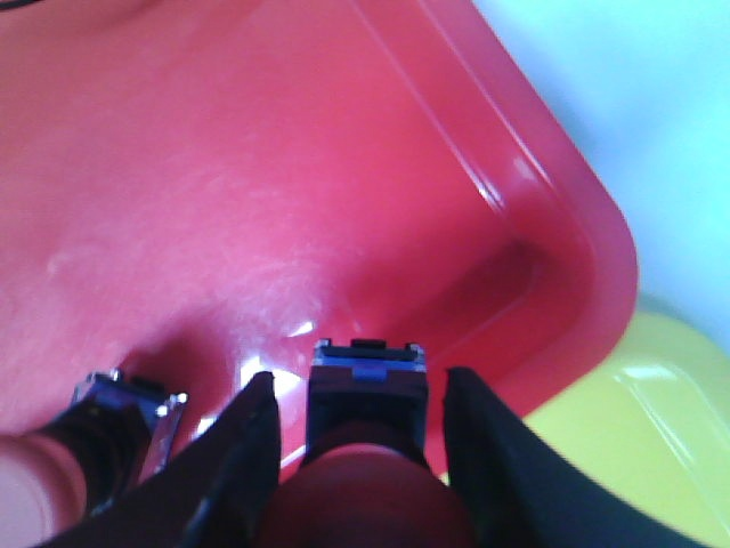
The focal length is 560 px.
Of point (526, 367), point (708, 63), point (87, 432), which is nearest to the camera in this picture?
point (87, 432)

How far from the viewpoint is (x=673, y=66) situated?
20.2cm

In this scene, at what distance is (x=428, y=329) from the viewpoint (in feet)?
0.675

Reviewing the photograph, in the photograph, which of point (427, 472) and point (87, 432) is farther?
point (87, 432)

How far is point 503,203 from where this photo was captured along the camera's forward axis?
0.203 m

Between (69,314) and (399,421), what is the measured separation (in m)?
0.154

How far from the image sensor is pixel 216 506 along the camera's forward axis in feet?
0.228

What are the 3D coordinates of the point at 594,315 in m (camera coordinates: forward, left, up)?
(0.177, -0.073, -0.017)

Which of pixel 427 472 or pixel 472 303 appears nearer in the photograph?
pixel 427 472

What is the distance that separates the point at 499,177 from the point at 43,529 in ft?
0.549

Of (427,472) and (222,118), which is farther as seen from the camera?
(222,118)

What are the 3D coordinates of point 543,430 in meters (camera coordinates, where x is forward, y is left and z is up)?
(0.205, -0.066, -0.062)

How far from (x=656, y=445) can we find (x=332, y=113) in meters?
0.168

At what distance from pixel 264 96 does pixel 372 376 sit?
5.24 inches

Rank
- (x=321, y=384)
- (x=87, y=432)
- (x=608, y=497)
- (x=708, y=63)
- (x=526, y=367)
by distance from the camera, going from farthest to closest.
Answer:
(x=708, y=63) > (x=526, y=367) > (x=87, y=432) > (x=321, y=384) > (x=608, y=497)

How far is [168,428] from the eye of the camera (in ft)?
0.625

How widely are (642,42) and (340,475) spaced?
0.193 metres

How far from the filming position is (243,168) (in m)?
0.210

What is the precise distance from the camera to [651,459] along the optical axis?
20.3 centimetres

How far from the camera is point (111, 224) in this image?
0.212 metres

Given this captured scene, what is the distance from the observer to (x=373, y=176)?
20.8 cm

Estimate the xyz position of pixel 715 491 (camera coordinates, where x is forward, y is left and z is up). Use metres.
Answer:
(0.200, -0.125, -0.081)

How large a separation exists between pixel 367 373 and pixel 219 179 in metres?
0.122
